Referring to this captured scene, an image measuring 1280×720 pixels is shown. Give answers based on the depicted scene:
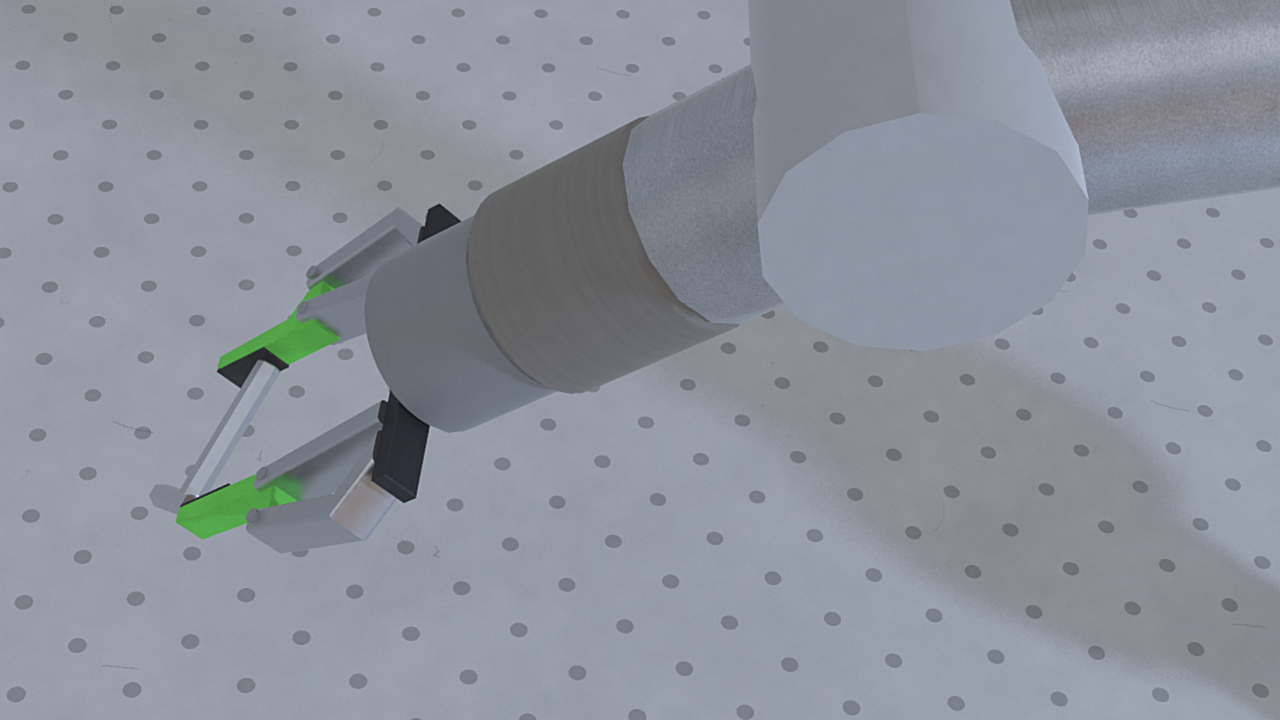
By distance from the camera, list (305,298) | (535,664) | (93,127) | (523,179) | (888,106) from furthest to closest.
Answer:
(93,127)
(535,664)
(305,298)
(523,179)
(888,106)

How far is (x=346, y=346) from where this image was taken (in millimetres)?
1005

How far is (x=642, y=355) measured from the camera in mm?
608

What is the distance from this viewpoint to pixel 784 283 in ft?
1.805

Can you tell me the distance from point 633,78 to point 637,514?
0.289 m

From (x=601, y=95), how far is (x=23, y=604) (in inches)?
16.19

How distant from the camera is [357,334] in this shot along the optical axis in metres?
0.709

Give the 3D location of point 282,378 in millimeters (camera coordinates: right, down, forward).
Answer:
(-160, 8, 988)

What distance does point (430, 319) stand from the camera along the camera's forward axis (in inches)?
24.62

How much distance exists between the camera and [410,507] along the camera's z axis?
0.946 m

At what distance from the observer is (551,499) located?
0.958 meters

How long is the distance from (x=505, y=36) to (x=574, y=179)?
582 mm

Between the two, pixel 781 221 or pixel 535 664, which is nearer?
pixel 781 221

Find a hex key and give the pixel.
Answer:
[220,441]

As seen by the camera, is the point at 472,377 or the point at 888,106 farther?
the point at 472,377

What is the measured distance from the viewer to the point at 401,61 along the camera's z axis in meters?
1.141

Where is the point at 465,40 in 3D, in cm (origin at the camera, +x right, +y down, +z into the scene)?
(-9.1, -16.7, 115.8)

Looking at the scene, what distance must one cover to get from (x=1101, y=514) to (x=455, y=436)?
0.290 metres
